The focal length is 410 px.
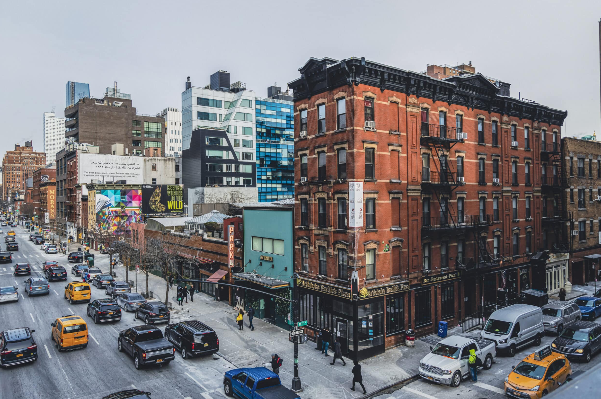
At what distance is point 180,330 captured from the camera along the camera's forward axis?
27256 mm

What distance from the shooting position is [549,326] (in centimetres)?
3068

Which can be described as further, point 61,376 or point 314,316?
point 314,316

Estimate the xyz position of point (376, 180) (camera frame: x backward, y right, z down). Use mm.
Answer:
(-28408, 5282, -1316)

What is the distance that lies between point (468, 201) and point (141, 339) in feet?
90.2

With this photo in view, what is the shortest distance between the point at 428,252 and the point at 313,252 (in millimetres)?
9129

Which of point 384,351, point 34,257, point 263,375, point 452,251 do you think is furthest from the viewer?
point 34,257

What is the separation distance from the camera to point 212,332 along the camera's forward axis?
86.1 ft

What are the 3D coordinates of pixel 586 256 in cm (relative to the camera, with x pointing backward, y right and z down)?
(-4801, 3341, 665)

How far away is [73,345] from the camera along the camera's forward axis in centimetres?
2653

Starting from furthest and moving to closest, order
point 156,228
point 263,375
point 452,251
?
point 156,228 → point 452,251 → point 263,375

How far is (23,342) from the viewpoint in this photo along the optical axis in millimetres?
24083

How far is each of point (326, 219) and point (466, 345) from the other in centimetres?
1193

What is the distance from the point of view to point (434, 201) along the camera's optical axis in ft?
107

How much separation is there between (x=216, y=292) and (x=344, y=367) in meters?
20.6

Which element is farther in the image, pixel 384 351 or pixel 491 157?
pixel 491 157

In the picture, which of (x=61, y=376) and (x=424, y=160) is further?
(x=424, y=160)

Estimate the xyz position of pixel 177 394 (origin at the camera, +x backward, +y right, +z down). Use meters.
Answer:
(-20.67, -6.25, 9.92)

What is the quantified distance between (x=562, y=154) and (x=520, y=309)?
2588cm

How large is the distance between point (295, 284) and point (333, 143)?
10.2m

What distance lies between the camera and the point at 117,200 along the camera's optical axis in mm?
78974

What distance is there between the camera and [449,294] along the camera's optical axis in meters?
32.9

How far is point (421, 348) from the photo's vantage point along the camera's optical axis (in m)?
28.2
